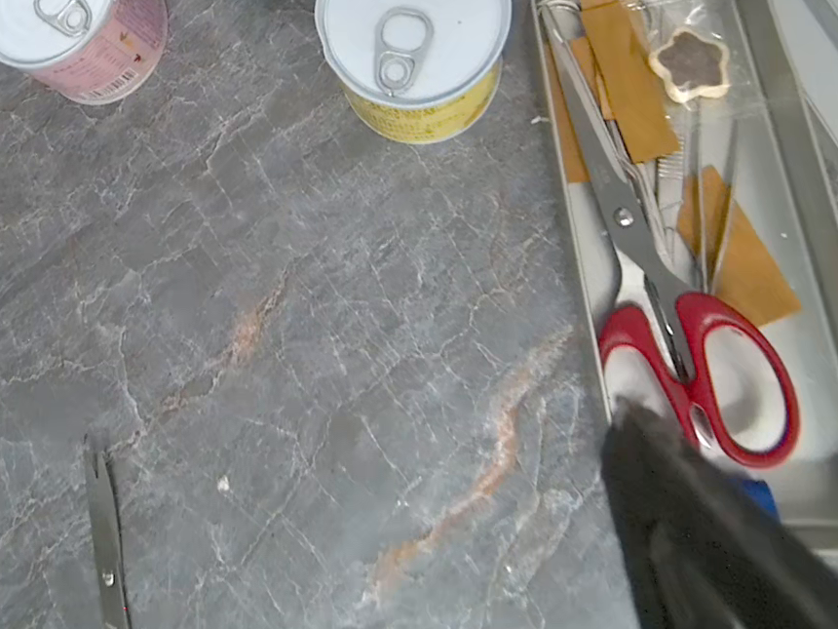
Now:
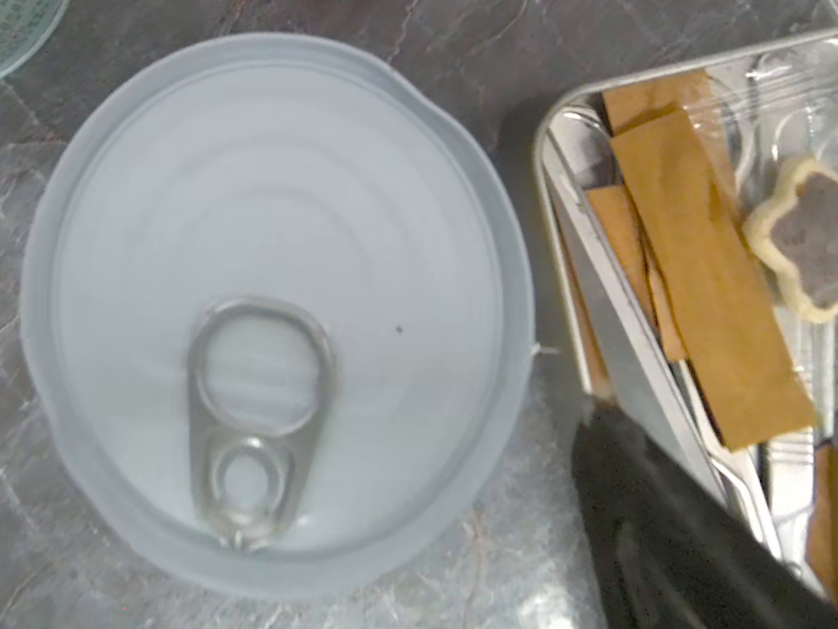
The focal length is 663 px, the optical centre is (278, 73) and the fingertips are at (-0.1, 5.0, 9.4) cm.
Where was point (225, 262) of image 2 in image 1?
out of view
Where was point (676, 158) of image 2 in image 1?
[614, 24]
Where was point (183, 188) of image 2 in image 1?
out of view
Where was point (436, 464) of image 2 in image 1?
[471, 70]
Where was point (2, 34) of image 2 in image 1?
out of view
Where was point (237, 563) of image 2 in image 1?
[388, 101]
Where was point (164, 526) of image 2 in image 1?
[362, 87]
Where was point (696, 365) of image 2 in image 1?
[619, 121]
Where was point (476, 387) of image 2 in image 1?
[488, 43]
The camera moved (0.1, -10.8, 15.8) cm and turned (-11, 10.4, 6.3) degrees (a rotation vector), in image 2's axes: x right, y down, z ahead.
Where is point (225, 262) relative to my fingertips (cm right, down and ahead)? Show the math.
In image 1: out of view, so can't triangulate
Estimated depth ≈ 9.9 cm
Right of the camera = (x − centre x) × depth / focal length = (225 − 278) × 9.9 / 663 = -0.8 cm
Down from the camera = (y − centre y) × depth / focal length = (262 − 73) × 9.9 / 663 = 2.8 cm
From the fingertips = (right, down, depth) − fingertips = (-0.8, 2.8, 9.9) − (-0.1, 5.0, 9.4) = (-0.7, -2.2, 0.5) cm
Would the fingertips close on that exact spot? no
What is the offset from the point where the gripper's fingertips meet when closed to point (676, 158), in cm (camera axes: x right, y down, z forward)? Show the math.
In image 1: (614, 24)
Lens distortion: small
Corrected for the turn = (614, 24) rotated by (11, -10.4, -6.3) degrees = (469, -129)
Parallax in y = -129 − 158 = -287 px
Pixels from centre = -129 − 73 = -202 px
Depth = (focal length × move down − pixels from centre × move ahead) / parallax = (663 × (-10.8) − (-202) × 15.8) / (-287) = (-7160.4 − (-3191.6)) / (-287) = -3968.8 / (-287) = 13.8 cm
Right of the camera = (x − centre x) × depth / focal length = (676 − 278) × 13.8 / 663 = 8.3 cm
Down from the camera = (y − centre y) × depth / focal length = (158 − 73) × 13.8 / 663 = 1.8 cm
From the fingertips = (right, down, depth) − fingertips = (8.3, 1.8, 13.8) − (-0.1, 5.0, 9.4) = (8.4, -3.2, 4.4) cm
Would the fingertips close on that exact spot? no
